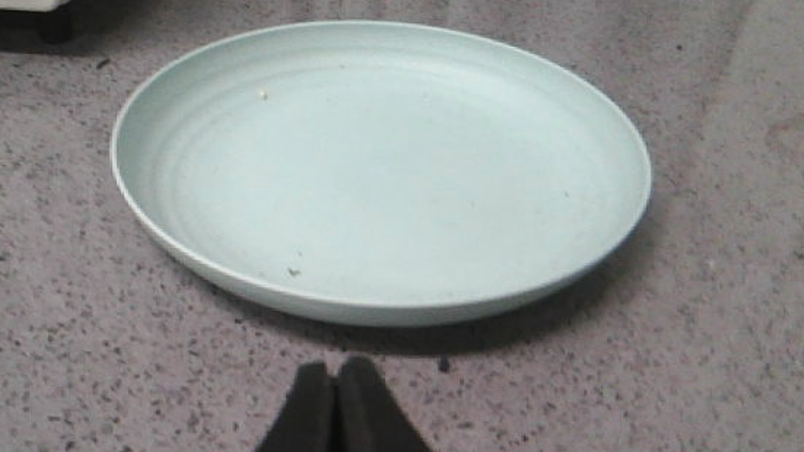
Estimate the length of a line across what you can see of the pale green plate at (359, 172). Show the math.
Actual size ≈ 19.0 cm
Edges: (114, 174), (650, 174)
Size in pixels = 650 − 114 = 536 px
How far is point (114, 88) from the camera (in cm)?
35.0
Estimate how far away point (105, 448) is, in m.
0.19
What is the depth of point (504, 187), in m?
0.29
